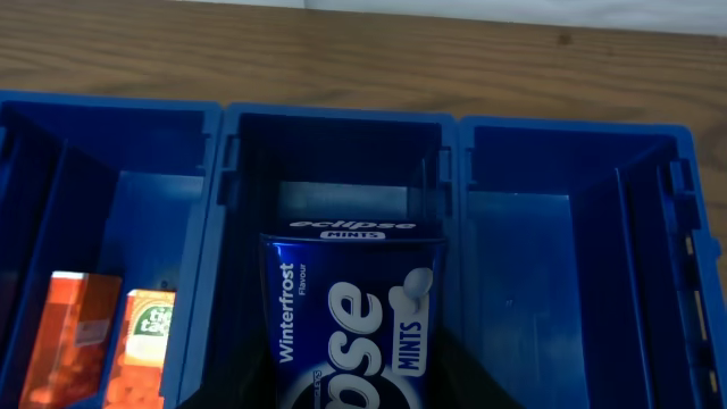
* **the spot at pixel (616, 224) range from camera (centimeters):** 19.2
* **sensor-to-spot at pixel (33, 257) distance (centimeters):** 17.3
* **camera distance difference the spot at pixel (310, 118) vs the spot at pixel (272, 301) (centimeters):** 8.9
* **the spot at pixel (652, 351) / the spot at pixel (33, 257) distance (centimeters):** 28.8
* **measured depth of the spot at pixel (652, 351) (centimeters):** 16.7
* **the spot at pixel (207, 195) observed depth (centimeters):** 15.1
